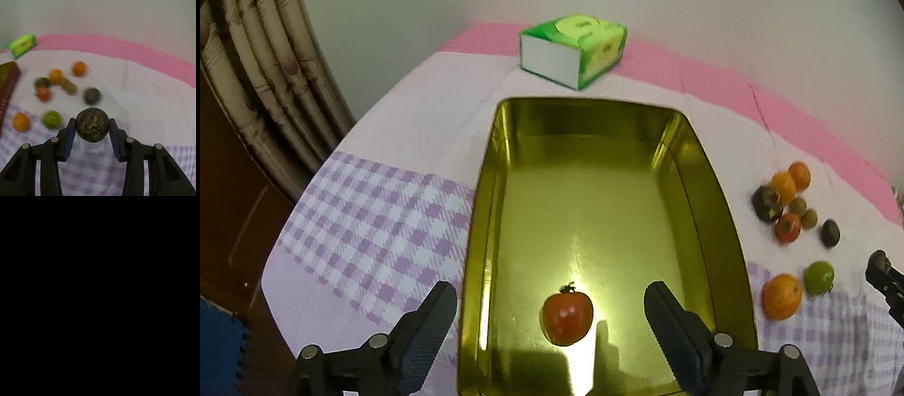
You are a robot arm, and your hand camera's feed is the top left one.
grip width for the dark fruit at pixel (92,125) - 4 cm
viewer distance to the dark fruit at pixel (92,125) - 10 cm
